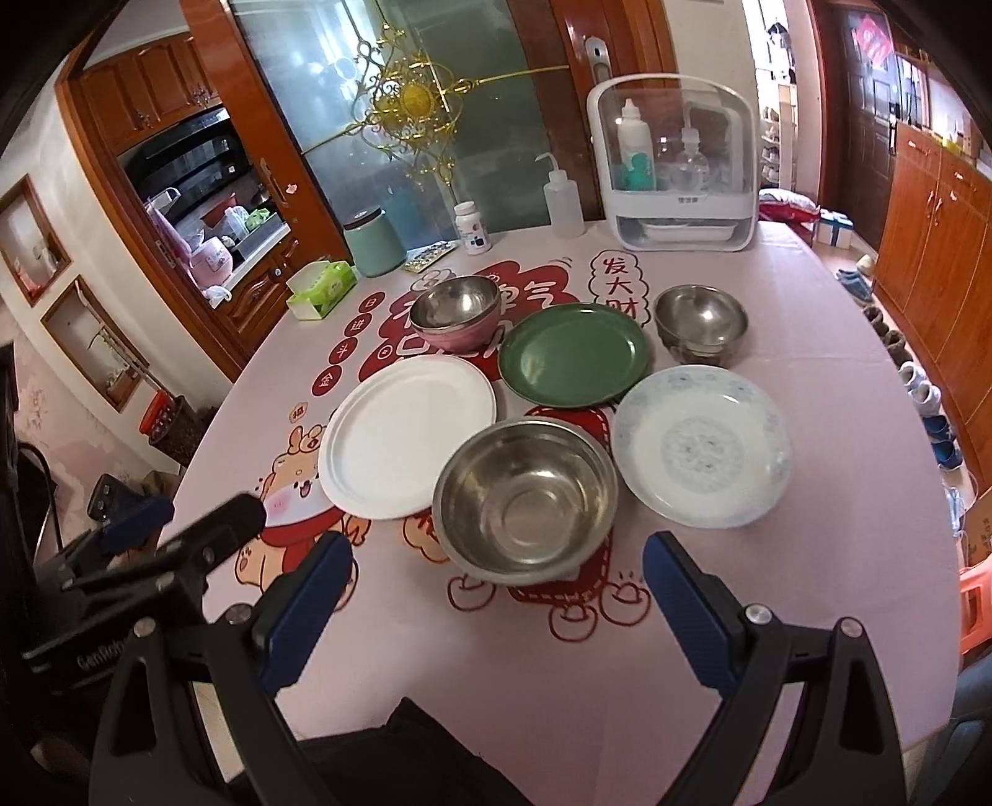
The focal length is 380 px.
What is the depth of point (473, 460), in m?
0.35
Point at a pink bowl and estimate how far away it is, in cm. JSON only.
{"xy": [456, 335], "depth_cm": 44.6}
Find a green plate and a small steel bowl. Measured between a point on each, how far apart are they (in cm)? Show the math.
Green plate: at (573, 353), depth ≈ 44.1 cm
Small steel bowl: at (700, 323), depth ≈ 38.2 cm
Offset in the image plane ≈ 14.9 cm
Depth offset = 44.1 - 38.2 = 5.9 cm
Distance = sqrt(offset in the image plane^2 + depth offset^2) = sqrt(14.9^2 + 5.9^2) = 16.0 cm
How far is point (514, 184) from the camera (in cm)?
66.8
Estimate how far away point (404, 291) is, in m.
0.67
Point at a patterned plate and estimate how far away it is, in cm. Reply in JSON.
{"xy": [704, 444], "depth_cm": 32.6}
